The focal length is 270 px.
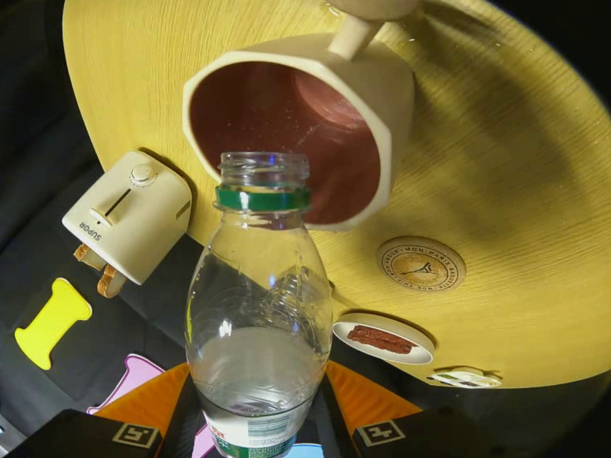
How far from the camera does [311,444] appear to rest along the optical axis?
0.458 meters

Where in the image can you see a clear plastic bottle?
[258,319]

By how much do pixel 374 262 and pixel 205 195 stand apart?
0.255 meters

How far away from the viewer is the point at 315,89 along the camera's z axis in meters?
0.150

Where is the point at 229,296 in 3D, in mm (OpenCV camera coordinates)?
(-24, 25, 81)

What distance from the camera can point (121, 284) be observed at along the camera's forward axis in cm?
34.4

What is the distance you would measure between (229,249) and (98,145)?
1.680 feet

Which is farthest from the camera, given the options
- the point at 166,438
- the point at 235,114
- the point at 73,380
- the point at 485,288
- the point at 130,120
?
the point at 73,380

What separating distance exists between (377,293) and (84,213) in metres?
0.419

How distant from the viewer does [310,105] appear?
16.1 cm

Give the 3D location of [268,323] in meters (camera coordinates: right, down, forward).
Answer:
(-0.011, 0.036, 0.083)

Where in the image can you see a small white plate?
(414, 355)

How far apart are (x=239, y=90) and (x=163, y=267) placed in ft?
1.939

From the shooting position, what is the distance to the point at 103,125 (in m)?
0.309

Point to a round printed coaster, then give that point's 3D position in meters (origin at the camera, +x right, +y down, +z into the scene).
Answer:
[420,264], at (0.123, 0.040, 0.264)

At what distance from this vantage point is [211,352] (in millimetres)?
81

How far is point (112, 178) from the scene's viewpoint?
0.287 metres

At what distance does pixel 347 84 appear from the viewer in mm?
60

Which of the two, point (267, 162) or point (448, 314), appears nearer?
point (267, 162)

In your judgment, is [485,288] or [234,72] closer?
[234,72]

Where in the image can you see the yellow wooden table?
[516, 179]

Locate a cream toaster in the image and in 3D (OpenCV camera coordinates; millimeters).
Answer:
[130,216], at (-210, -23, 279)

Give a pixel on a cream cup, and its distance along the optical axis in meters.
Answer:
(303, 113), 0.158 meters
